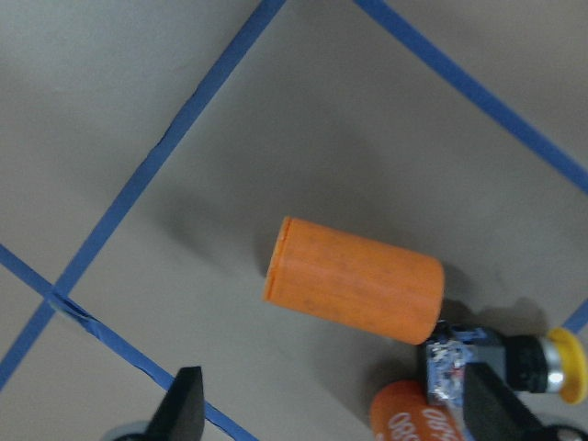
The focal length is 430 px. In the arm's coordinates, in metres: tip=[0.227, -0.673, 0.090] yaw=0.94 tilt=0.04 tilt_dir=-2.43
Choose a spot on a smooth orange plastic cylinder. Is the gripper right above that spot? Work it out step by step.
Smooth orange plastic cylinder: at (374, 287)
Where the gripper would land: (325, 307)
Gap right in the image ≈ 0.023 m
Gap up in the image ≈ 0.023 m
Image right, in the arm's axes = (cos(yaw), sin(yaw)) = (cos(0.94), sin(0.94)) = (0.590, 0.808)
Image up, in the arm's axes = (-sin(yaw), cos(yaw)) = (-0.808, 0.590)
Move = gap right · image right + gap up · image up = 0.023 · (0.590, 0.808) + 0.023 · (-0.808, 0.590) = (-0.005, 0.032) m
Goal = tip + move = (0.227, -0.673) + (-0.005, 0.032) = (0.222, -0.641) m
Length of the move = √((-0.005)² + 0.032²) = 0.032 m
Lined up (within 0.02 m)? 0.032 ≥ 0.02, so no
